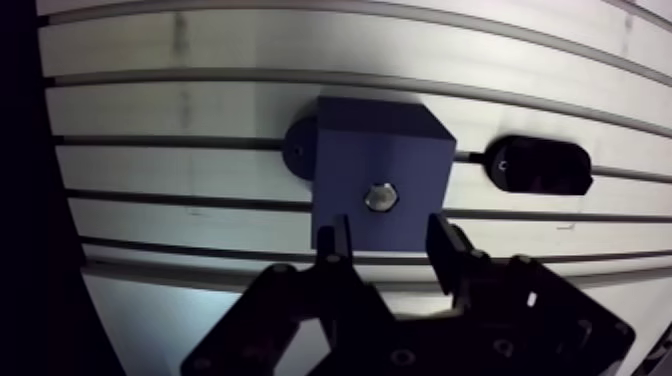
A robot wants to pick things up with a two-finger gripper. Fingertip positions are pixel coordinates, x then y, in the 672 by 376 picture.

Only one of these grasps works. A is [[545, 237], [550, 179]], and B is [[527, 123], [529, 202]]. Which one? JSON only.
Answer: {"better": "B", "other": "finger_hits_object"}

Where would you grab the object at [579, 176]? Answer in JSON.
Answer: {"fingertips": [[535, 200], [549, 125]]}

